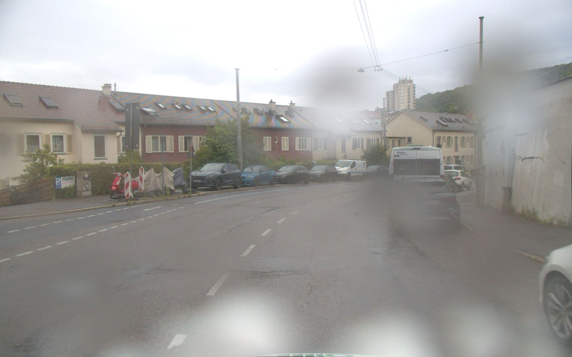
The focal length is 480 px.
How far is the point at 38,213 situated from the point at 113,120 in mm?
23987

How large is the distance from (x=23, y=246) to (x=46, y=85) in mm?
33826

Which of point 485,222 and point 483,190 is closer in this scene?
point 485,222

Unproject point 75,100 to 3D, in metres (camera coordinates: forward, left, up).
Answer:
(39.69, 17.74, 5.96)

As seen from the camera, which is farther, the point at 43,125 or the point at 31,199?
the point at 43,125

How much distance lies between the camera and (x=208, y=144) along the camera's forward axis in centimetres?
3950

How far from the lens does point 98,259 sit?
834 centimetres

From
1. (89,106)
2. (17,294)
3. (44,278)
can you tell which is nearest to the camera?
(17,294)

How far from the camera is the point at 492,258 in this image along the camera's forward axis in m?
9.11

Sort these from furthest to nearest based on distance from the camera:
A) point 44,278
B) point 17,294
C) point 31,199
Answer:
1. point 31,199
2. point 44,278
3. point 17,294

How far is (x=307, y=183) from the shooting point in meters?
40.7

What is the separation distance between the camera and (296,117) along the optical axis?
194ft

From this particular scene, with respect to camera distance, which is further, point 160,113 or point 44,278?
point 160,113

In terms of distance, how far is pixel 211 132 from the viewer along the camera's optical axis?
131ft

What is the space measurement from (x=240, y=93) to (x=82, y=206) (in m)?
20.2

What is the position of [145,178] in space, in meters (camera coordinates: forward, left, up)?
(21.94, 6.64, -0.14)

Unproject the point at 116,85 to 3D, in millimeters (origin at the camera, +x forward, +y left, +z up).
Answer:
(43628, 15825, 7831)

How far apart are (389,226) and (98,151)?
2852 centimetres

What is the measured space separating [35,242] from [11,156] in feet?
87.9

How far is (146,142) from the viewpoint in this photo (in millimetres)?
41439

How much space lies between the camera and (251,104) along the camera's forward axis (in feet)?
186

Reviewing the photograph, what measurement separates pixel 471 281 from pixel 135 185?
1840 centimetres

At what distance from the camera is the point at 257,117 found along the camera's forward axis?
53520mm
